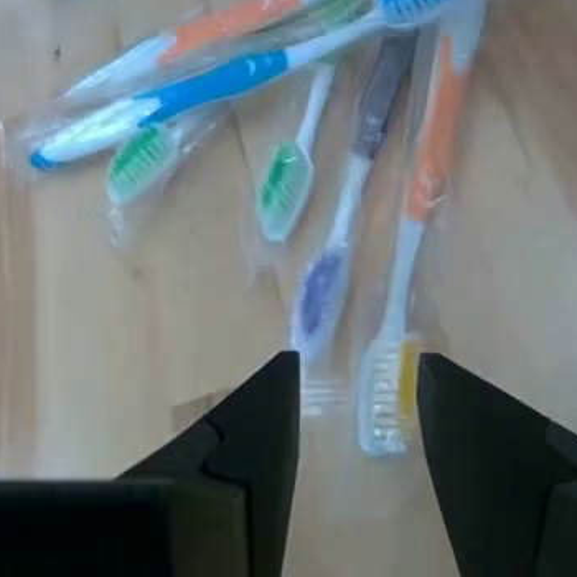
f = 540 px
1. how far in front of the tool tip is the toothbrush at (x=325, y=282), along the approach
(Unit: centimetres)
4.5 centimetres from the fingertips.
